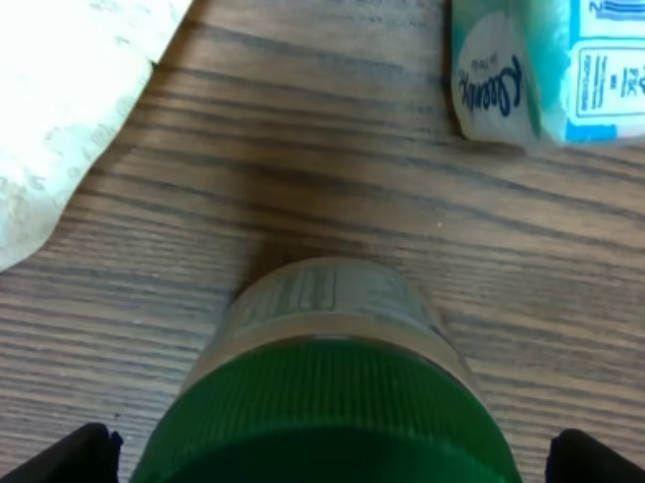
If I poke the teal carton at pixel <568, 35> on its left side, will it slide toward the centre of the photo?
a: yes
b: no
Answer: b
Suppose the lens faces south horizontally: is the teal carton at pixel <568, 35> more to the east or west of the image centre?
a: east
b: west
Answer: b
